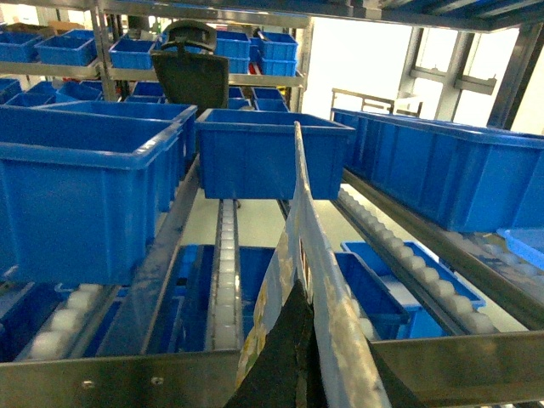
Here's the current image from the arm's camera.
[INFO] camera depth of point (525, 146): 54 cm.
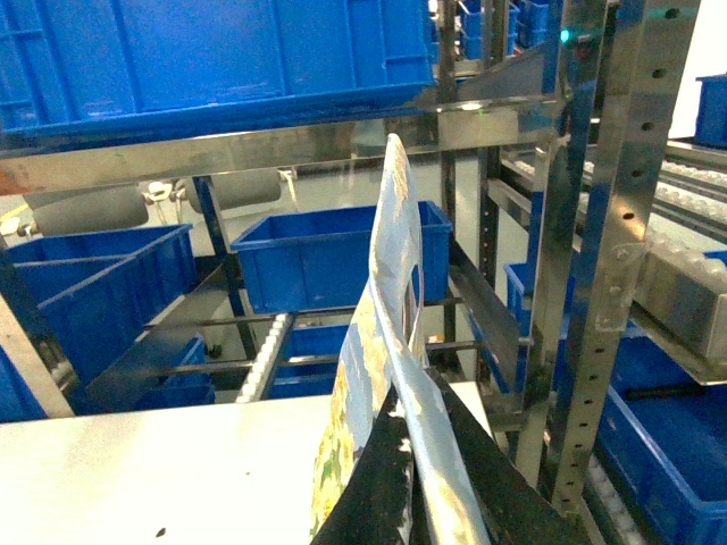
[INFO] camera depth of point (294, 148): 44 cm.
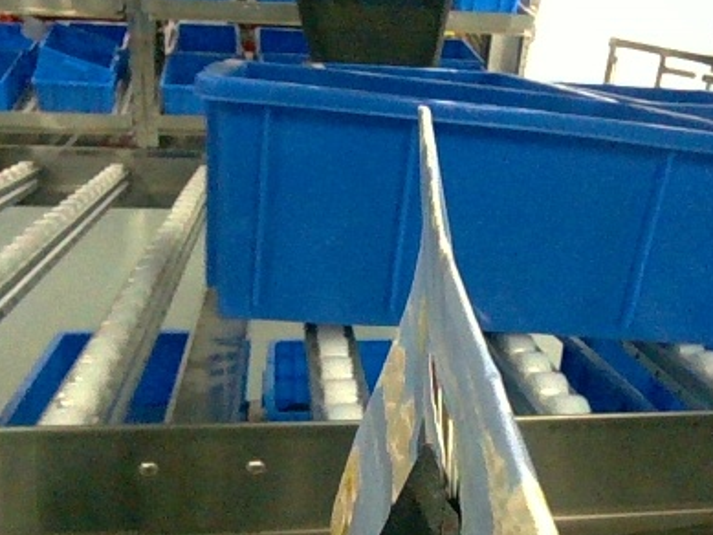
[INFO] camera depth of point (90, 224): 102 cm.
